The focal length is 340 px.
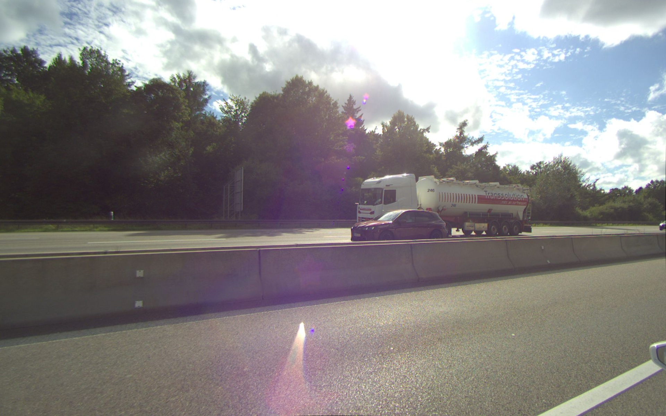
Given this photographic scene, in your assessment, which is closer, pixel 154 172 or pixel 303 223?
pixel 303 223

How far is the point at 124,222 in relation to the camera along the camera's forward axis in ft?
82.3

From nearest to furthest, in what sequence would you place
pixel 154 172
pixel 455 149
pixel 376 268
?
pixel 376 268 → pixel 154 172 → pixel 455 149

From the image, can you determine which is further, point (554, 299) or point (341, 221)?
point (341, 221)

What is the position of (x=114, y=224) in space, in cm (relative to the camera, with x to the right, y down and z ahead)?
(-1771, 104, 2740)

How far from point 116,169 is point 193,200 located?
30.5 ft

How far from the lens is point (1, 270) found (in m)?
4.27

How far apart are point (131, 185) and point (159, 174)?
122 inches

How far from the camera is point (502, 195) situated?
83.0 ft

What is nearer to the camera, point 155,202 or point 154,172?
point 155,202

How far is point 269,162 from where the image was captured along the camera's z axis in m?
38.4

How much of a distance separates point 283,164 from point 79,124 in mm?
21077

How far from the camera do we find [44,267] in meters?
4.46

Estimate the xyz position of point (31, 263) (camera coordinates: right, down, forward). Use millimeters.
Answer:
(-3955, 664, 4440)

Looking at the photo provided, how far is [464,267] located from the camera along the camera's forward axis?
833 centimetres

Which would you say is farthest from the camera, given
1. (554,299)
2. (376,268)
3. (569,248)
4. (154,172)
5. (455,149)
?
(455,149)

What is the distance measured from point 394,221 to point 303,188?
22968mm

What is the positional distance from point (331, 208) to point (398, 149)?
58.3 feet

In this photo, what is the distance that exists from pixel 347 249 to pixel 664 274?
8.31 m

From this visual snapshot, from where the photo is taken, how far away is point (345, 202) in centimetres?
4056

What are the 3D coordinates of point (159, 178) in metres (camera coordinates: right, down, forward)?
(-20.47, -3.56, 39.61)

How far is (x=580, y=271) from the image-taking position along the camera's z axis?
29.6 feet

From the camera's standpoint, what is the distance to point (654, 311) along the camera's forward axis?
5260mm
